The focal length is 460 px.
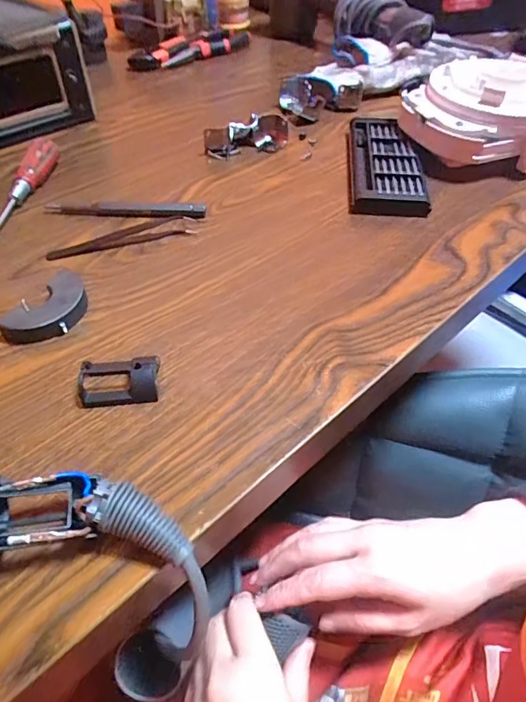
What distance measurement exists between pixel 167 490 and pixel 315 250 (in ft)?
0.731

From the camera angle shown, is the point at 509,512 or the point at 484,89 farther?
the point at 484,89

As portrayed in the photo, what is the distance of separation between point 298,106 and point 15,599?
1.742ft

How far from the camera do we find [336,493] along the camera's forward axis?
51.1 centimetres

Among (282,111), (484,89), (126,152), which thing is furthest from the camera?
(282,111)

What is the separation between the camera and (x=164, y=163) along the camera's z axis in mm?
461

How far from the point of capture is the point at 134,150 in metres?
0.470

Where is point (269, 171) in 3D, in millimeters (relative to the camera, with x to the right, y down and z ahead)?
(6, -174, 451)

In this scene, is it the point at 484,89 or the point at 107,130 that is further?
the point at 107,130

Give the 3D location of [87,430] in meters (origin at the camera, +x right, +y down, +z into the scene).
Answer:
(-0.098, 0.044, 0.259)

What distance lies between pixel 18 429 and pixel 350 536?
20.5cm

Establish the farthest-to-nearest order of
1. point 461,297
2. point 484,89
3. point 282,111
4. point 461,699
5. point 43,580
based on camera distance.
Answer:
1. point 282,111
2. point 484,89
3. point 461,297
4. point 461,699
5. point 43,580

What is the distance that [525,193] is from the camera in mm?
421

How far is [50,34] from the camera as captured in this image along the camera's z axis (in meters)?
0.441

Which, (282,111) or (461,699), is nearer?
(461,699)

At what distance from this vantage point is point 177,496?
234mm

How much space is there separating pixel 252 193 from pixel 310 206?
0.055m

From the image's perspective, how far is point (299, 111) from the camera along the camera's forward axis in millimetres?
526

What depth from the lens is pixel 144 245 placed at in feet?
1.221

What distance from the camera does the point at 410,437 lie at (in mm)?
477

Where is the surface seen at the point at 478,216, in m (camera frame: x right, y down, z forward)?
(0.185, -0.115, 0.399)

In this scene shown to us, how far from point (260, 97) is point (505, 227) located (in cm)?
33.1

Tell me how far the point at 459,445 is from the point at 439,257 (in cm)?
20.2
